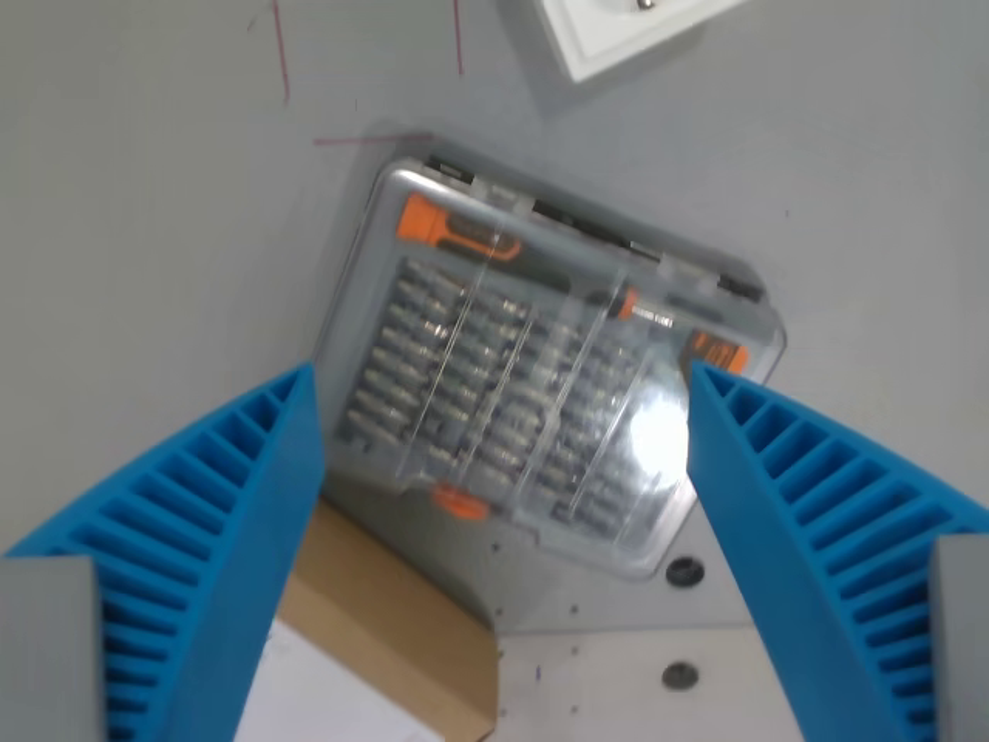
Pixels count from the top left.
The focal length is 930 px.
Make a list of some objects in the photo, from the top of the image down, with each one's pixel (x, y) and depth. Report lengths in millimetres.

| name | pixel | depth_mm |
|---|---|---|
| clear plastic screwdriver kit | [487, 348] | 375 |
| brown cardboard box | [348, 594] | 382 |

